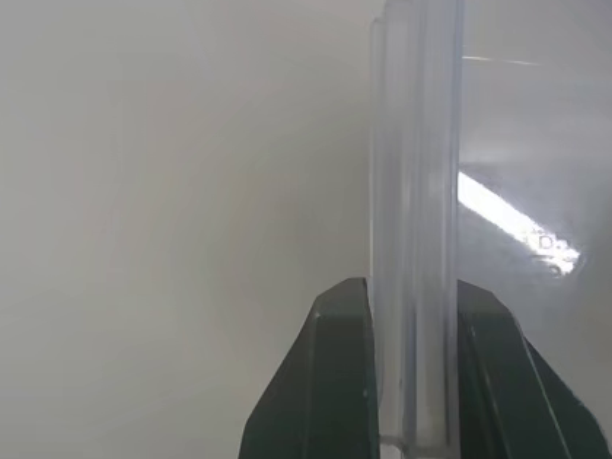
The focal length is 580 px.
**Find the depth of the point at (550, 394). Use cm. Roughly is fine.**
~6 centimetres

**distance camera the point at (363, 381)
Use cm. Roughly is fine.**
~7 centimetres

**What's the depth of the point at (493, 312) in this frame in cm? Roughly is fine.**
~8 centimetres

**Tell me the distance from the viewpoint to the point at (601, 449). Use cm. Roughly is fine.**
~6 centimetres

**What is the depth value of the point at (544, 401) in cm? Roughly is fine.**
~6 centimetres

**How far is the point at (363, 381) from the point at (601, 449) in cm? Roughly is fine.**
~3 centimetres

